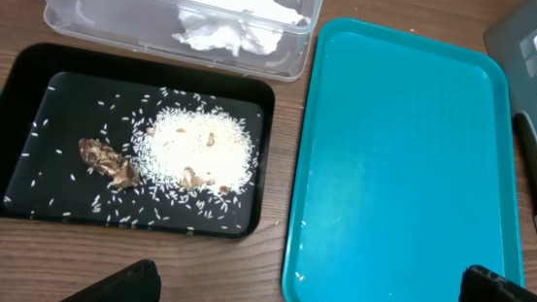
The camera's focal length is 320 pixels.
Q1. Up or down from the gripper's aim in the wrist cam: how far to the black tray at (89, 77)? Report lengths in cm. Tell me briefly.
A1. 0.4cm up.

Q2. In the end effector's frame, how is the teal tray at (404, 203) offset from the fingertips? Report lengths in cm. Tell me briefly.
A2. It's 11.9cm right, 14.9cm down and 27.2cm forward.

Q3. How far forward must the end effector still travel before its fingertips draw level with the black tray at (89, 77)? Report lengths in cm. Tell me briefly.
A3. Around 30.3cm forward.

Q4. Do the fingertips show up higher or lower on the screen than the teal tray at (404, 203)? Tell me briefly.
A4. In the picture, the fingertips appear lower than the teal tray at (404, 203).

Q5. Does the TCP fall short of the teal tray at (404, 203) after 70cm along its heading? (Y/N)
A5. N

